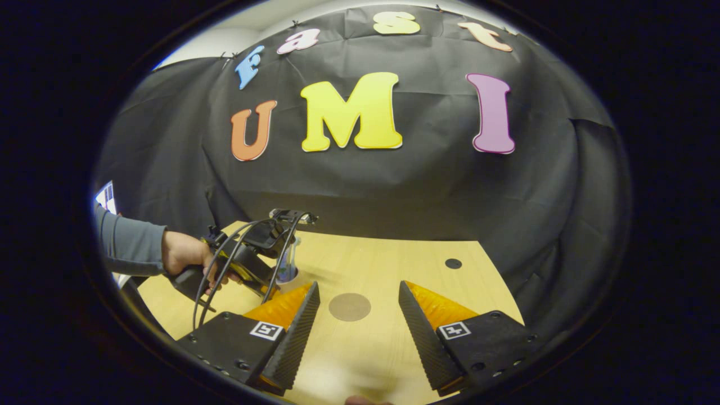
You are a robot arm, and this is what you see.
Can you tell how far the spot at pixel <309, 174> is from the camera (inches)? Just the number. 25.7
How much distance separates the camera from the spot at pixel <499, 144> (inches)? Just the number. 14.8
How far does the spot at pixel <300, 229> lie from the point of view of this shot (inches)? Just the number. 28.8
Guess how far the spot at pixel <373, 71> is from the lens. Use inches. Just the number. 17.5
